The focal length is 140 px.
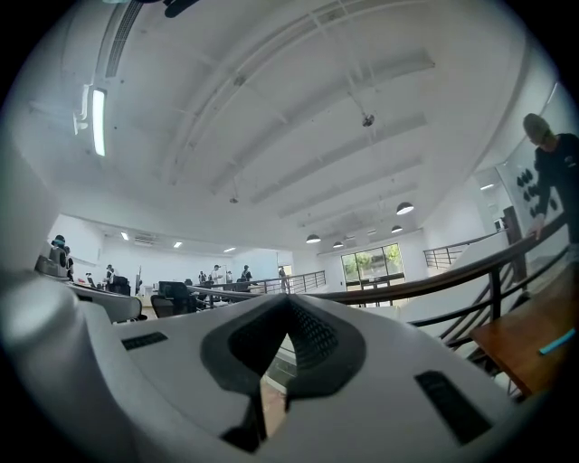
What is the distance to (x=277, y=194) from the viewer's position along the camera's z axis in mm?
4421

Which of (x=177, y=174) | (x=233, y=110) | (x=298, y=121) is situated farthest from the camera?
(x=177, y=174)

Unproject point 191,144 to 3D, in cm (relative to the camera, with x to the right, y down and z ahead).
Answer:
(-178.7, -155.3, 193.7)

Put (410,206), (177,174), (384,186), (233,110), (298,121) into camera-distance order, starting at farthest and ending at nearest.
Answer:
(384,186) → (410,206) → (177,174) → (298,121) → (233,110)

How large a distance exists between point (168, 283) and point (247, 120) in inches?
104.48

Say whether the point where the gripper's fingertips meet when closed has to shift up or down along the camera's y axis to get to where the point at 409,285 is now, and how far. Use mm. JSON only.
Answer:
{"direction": "down", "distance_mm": 244}

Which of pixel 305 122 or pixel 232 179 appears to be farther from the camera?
pixel 232 179

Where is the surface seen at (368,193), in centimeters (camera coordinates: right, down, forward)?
(277.1, -128.0, 434.0)

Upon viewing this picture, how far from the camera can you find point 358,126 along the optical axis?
224.7 cm

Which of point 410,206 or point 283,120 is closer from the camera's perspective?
point 283,120

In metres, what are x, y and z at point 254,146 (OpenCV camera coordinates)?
(-0.723, -1.730, 2.537)

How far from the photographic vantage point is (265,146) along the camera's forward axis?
8.057 ft

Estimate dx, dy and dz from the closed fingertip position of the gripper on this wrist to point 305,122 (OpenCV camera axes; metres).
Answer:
(0.277, -1.896, 1.894)

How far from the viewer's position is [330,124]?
7.329ft

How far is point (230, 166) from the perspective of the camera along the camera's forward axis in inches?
117.03

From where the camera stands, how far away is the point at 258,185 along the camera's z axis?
3879mm

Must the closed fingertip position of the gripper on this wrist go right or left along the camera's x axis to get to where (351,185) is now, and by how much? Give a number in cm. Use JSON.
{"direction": "right", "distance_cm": 199.6}

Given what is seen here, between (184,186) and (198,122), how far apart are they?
209.9 cm

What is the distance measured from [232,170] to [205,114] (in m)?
1.578

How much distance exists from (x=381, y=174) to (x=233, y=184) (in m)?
4.401

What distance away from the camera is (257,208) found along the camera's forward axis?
5050 mm

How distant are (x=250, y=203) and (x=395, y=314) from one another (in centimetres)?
479.6

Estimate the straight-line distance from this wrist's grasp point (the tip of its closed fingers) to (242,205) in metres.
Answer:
4.944

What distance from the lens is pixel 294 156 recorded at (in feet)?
9.918

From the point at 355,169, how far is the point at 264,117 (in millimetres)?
2802

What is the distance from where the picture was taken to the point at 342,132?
7.955 ft

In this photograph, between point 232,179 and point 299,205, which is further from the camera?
point 299,205
